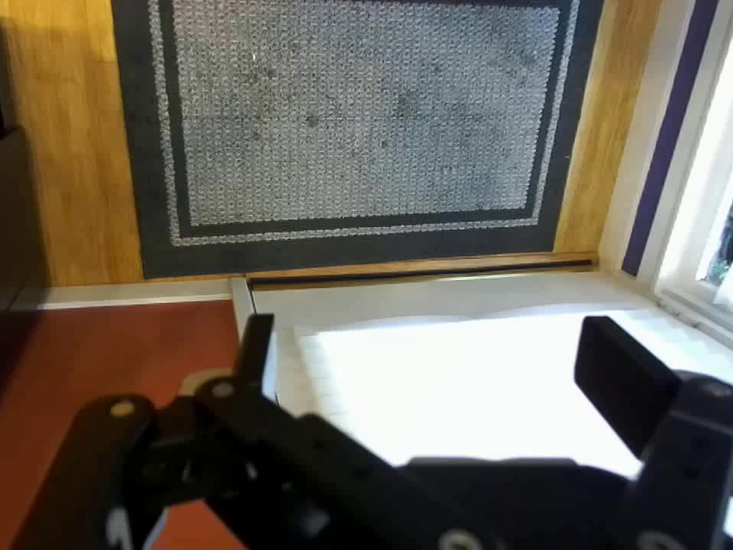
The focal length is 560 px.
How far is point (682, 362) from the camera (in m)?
1.272
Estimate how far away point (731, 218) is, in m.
1.429
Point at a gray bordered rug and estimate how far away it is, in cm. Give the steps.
Location: (364, 122)
Edge pixels: (128, 138), (569, 138)
Size in the image = 569 - 128 = 441 px
Physical size: about 114.8 cm
Distance from the camera = focal length * physical size / size in the image = 560 * 114.8 / 441 = 145.8 cm
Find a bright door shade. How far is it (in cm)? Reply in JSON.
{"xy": [441, 390], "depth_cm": 111.9}
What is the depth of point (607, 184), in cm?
162.8
